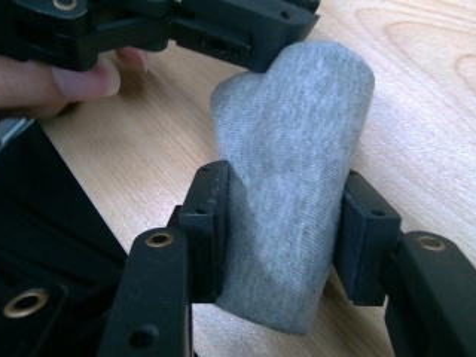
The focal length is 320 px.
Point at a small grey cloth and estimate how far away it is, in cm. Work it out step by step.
Location: (290, 110)
Edges: (238, 314), (304, 44)
Size in pixels = √((304 - 238)² + (314 - 44)²) = 278 px
Actual size ≈ 6.9 cm
Distance from the camera = focal length × actual size / size in pixels = 320 × 6.9 / 278 = 7.9 cm
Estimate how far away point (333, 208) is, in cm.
7.5
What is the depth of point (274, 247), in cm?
7.2
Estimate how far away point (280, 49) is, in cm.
9.8
